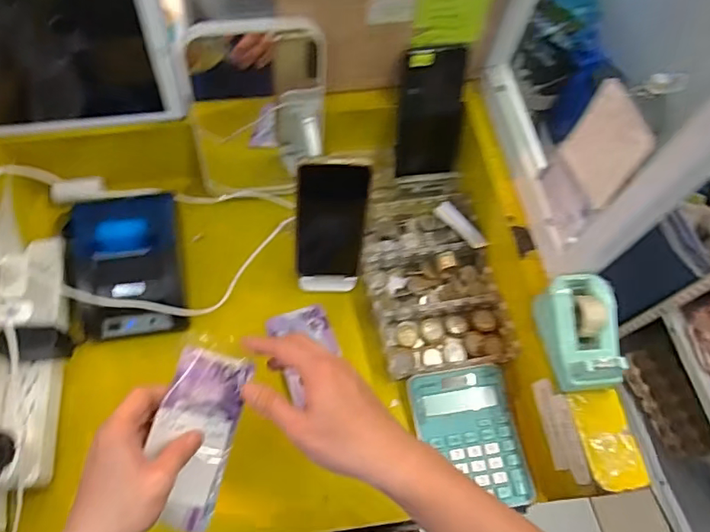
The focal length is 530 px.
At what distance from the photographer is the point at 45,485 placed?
48.3 centimetres

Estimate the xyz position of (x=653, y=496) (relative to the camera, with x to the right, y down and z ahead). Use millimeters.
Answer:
(763, 600, 1408)

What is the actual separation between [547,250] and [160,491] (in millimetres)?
428

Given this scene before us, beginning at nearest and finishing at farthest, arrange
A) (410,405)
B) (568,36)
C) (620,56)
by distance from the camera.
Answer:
(410,405) → (568,36) → (620,56)

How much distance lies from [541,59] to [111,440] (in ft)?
5.792

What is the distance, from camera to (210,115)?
33.80 inches

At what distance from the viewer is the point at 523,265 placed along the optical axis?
1.865 feet

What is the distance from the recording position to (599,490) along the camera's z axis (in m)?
0.471

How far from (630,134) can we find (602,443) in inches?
10.46

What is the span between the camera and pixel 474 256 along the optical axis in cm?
64.7

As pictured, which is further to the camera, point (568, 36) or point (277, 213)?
point (568, 36)

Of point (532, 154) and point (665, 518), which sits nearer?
point (532, 154)

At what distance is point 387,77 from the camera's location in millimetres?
621

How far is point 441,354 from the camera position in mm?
591

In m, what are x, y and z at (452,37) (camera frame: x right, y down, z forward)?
(0.105, -0.251, 0.612)

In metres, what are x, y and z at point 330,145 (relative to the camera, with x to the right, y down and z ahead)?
(-0.032, -0.146, 0.654)

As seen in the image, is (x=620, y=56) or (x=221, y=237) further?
(x=620, y=56)

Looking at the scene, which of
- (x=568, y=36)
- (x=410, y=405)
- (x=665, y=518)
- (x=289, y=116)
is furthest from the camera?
(x=568, y=36)

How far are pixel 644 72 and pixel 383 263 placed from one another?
5.590 ft

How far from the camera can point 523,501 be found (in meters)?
0.535

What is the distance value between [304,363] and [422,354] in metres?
0.231

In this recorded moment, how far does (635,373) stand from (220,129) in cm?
126.6

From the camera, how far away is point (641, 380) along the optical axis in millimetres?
1476
